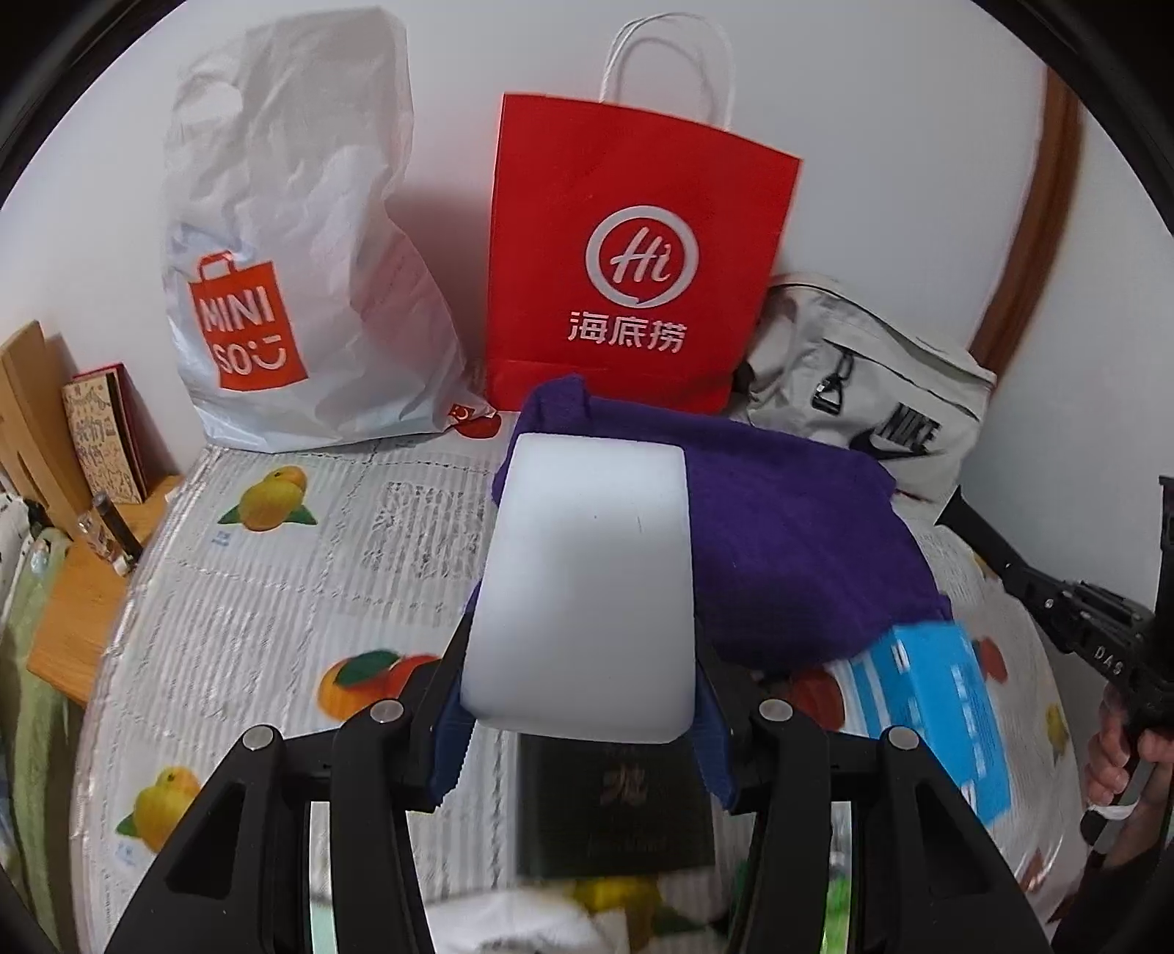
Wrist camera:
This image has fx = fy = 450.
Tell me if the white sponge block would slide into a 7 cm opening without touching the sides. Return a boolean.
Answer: true
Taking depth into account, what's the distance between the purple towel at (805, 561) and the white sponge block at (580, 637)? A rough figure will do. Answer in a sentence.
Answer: The distance is about 29 cm.
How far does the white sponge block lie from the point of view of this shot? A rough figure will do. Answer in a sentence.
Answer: The depth is 9 cm.
